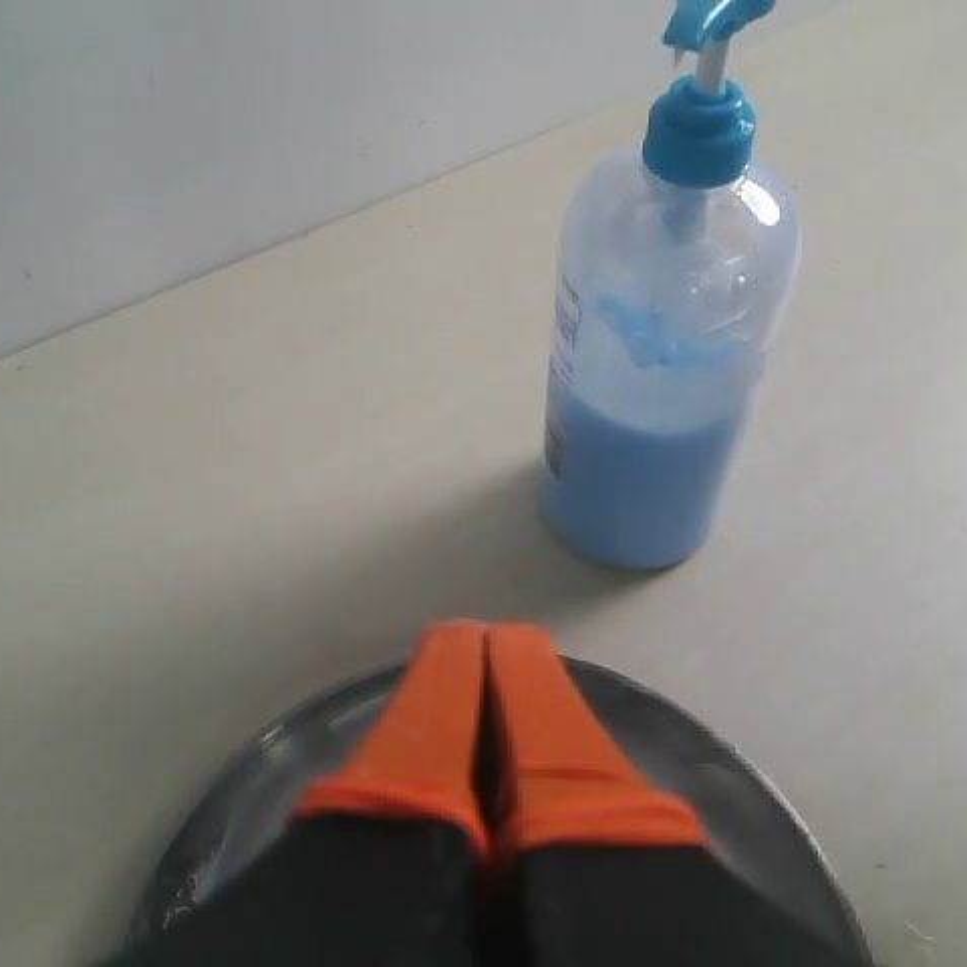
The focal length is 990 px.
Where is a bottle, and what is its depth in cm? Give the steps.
Pixel: (679, 232)
Opposite edges: (558, 270), (787, 293)
Size in the image = √((787 - 558)² + (293 - 270)²) = 230 px
Physical size ≈ 8.3 cm
Distance = focal length · physical size / size in the image = 990 · 8.3 / 230 = 35.7 cm
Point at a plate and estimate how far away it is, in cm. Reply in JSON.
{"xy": [764, 845], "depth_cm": 38.0}
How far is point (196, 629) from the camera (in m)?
0.446
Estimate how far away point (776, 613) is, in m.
0.451
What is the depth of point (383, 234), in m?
0.623
